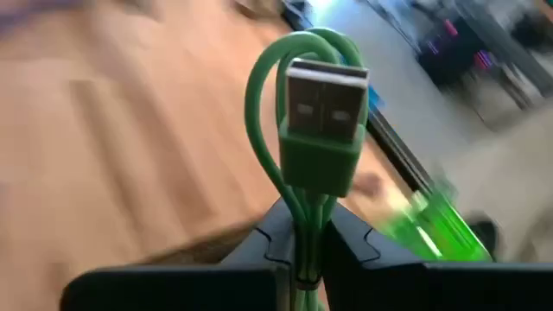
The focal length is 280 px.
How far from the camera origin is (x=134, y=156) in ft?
1.09

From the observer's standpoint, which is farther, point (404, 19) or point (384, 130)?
point (404, 19)

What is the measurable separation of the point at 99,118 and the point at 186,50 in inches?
7.19

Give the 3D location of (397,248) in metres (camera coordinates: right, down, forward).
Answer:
(0.027, 0.021, 0.065)

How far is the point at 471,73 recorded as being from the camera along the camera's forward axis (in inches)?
105.82

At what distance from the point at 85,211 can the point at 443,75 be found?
3.14 metres

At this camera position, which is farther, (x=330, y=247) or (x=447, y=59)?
(x=447, y=59)

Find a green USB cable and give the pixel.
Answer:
(301, 130)

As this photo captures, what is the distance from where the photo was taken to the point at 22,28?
35.6 centimetres

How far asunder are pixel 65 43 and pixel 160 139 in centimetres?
18.8

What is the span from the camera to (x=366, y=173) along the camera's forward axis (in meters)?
0.48

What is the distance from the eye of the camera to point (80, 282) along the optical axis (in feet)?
0.11

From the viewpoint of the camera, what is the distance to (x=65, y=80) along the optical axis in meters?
0.34

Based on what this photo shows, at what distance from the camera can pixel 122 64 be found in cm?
39.0

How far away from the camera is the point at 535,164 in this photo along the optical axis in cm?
267.8

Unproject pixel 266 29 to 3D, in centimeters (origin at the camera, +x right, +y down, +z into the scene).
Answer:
(-3.1, -25.7, 56.8)

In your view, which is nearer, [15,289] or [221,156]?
[15,289]

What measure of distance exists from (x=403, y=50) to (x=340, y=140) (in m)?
3.21
